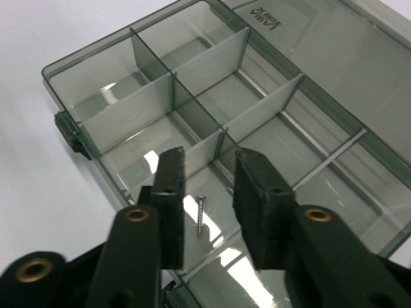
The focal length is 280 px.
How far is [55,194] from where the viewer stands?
171 millimetres

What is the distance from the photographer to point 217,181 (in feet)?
0.597

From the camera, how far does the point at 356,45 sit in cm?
23.9

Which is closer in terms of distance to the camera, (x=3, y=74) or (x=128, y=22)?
(x=3, y=74)

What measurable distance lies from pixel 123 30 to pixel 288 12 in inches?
5.86

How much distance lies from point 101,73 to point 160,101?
0.050 meters

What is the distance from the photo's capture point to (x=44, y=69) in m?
0.162

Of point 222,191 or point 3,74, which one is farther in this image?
point 3,74

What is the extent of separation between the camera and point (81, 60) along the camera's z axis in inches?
6.76

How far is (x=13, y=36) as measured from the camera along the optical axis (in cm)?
22.4

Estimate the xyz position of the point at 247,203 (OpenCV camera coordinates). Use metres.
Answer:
(0.013, 0.015, 0.088)

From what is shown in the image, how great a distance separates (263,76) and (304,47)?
0.158ft

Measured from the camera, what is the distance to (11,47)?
0.719 feet

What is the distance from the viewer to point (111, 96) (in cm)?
20.3

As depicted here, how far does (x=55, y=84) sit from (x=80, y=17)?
0.343 feet

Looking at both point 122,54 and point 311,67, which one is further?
point 311,67

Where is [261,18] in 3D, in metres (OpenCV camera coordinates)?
(0.048, -0.117, 0.244)
